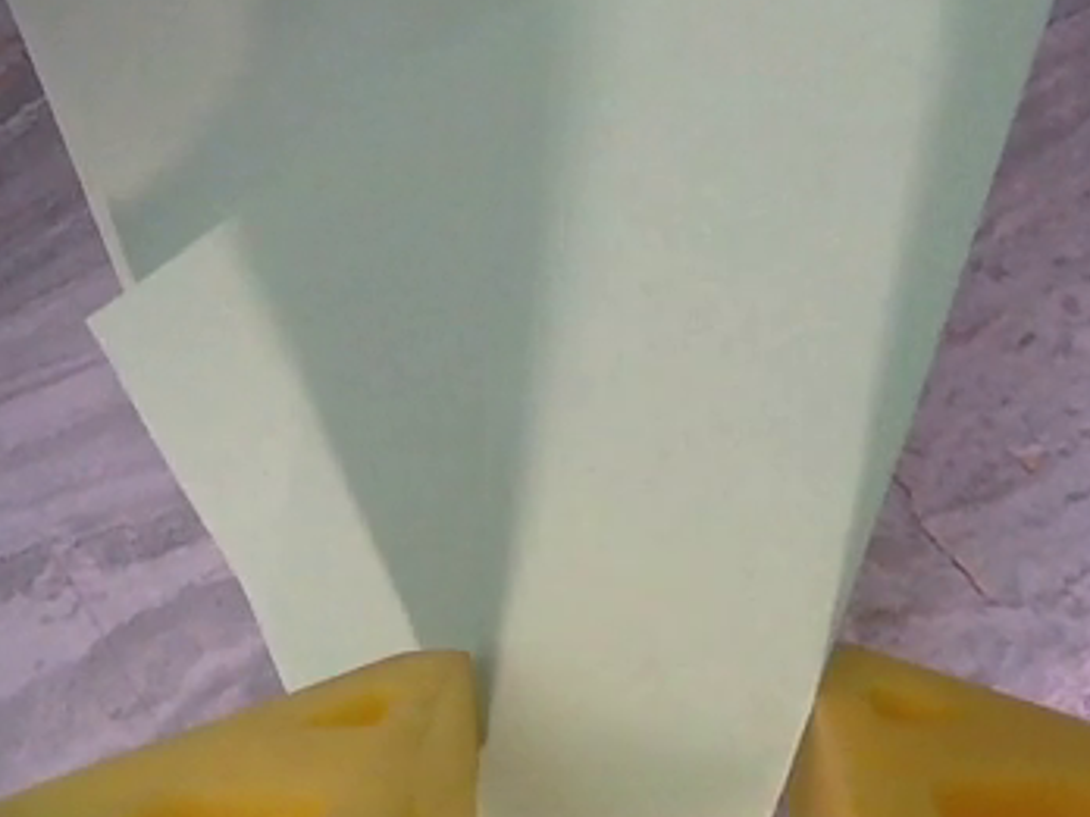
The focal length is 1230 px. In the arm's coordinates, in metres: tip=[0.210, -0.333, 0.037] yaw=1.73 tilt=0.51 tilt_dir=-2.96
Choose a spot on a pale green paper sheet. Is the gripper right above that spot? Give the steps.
Pale green paper sheet: pixel (571, 314)
Spot straight below the gripper: (622, 690)
Gap right in the picture ≈ -0.003 m
Gap up in the picture ≈ 0.031 m
Picture right, in the arm's axes = (cos(yaw), sin(yaw)) = (cos(1.73), sin(1.73)) = (-0.159, 0.987)
Picture up, in the arm's axes = (-sin(yaw), cos(yaw)) = (-0.987, -0.159)
Move = gap right · picture right + gap up · picture up = -0.003 · (-0.159, 0.987) + 0.031 · (-0.987, -0.159) = (-0.030, -0.008) m
New position = tip + move = (0.210, -0.333) + (-0.030, -0.008) = (0.180, -0.341) m
Distance to move = √((-0.030)² + (-0.008)²) = 0.031 m
Lined up (within 0.02 m)? 0.031 ≥ 0.02, so no
